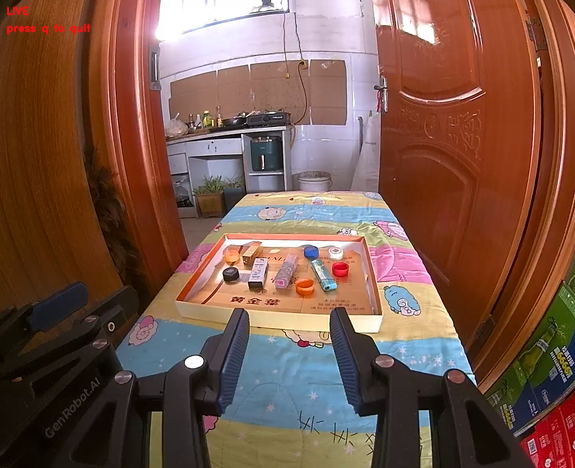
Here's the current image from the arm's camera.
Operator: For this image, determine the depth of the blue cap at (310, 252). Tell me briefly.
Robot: It's 19.1 inches away.
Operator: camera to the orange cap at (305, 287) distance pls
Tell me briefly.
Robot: I'd say 15.8 inches.
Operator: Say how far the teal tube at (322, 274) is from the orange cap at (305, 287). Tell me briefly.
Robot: It comes to 1.4 inches.
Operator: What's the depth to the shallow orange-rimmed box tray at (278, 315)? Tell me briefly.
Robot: That's 12.3 inches.
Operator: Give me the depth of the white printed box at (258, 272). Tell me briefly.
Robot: It's roughly 16.8 inches from the lens.
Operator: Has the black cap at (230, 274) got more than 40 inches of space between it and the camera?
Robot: No
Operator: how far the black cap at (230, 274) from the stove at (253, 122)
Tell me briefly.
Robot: Just about 63.7 inches.
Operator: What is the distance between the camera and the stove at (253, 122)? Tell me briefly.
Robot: It's 68.6 inches away.
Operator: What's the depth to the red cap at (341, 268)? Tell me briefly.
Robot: It's about 17.3 inches away.
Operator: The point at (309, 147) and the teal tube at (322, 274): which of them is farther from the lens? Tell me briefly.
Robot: It's the point at (309, 147).
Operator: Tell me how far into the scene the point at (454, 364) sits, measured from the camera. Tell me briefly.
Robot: Maybe 9.2 inches.
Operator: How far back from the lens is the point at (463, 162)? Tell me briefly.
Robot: Roughly 23.1 inches from the viewpoint.
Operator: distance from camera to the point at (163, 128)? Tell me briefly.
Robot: Looks like 16.6 inches.
